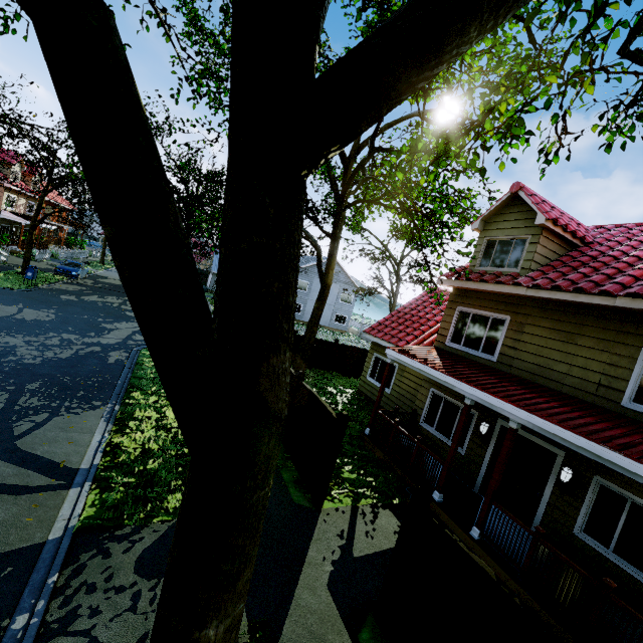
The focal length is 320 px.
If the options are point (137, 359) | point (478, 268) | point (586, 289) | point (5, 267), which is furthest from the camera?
point (5, 267)

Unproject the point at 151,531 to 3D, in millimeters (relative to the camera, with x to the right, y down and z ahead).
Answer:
(-2946, 3642, 5562)

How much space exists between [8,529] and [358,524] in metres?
6.14

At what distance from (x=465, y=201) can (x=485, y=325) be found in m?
4.15

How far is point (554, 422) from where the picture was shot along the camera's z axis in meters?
6.07

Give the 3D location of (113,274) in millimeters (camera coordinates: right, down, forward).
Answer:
(-25431, -5699, 39219)

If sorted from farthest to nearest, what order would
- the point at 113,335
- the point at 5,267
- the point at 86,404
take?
the point at 5,267, the point at 113,335, the point at 86,404

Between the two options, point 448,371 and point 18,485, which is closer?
point 18,485

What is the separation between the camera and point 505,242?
10.1m

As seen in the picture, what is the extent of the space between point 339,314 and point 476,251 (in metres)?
33.9

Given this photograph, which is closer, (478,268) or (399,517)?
(399,517)

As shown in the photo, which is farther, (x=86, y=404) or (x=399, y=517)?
(x=86, y=404)

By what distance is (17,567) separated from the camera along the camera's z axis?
4.50 meters

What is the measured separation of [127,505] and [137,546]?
1.01 metres

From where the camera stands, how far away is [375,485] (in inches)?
344

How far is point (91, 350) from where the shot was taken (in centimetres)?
1319

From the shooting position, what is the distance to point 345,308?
4484 cm

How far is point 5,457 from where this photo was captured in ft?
20.9

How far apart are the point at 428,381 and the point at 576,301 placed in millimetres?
5211

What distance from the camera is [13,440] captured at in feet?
22.6

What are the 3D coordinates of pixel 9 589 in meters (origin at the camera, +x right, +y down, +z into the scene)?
(-4.10, 3.52, 4.22)

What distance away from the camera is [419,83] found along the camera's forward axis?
1.55m

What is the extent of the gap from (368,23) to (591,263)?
7998mm
